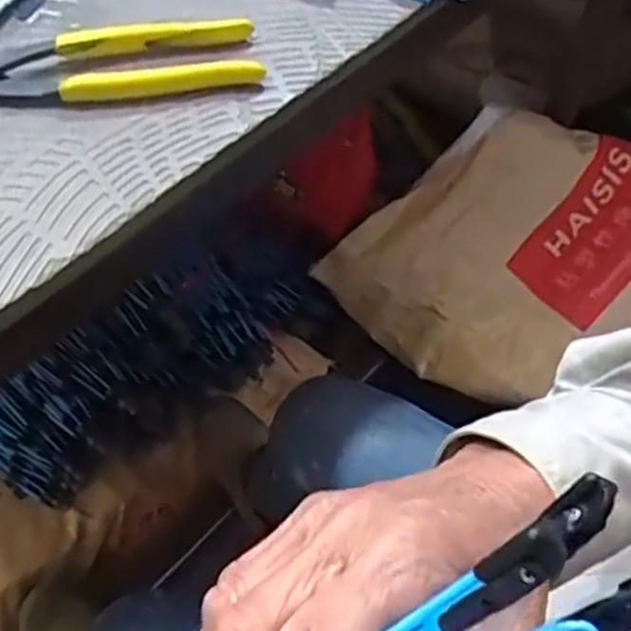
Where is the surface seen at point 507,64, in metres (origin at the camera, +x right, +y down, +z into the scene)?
(0.309, -0.407, 1.176)

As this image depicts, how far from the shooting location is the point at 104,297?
775mm

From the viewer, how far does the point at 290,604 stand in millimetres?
186

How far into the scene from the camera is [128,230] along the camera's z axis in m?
0.337

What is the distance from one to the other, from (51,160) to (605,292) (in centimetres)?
77.6

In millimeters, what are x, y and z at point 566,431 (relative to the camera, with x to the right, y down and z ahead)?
(89, 41, 257)

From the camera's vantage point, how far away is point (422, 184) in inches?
34.29

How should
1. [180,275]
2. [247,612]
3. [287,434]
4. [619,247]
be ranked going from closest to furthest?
1. [247,612]
2. [287,434]
3. [180,275]
4. [619,247]

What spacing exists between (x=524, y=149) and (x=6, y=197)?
0.696 meters

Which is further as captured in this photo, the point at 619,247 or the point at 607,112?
the point at 607,112

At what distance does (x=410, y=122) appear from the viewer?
1.109 meters

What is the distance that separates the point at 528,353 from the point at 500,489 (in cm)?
74.9

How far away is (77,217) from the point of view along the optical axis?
332mm

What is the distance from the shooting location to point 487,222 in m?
0.915

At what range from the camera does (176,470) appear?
34.43 inches

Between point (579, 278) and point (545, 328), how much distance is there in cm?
8.0

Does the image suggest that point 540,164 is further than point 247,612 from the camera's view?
Yes

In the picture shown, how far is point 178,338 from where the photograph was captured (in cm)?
78.5

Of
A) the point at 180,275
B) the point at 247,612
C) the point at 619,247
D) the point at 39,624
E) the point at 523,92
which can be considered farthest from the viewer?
the point at 523,92

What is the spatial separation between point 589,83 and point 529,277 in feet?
1.630

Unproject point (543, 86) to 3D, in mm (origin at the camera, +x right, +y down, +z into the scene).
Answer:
(387, -389, 1239)

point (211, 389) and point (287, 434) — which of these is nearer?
point (287, 434)

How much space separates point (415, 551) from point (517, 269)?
0.790 m
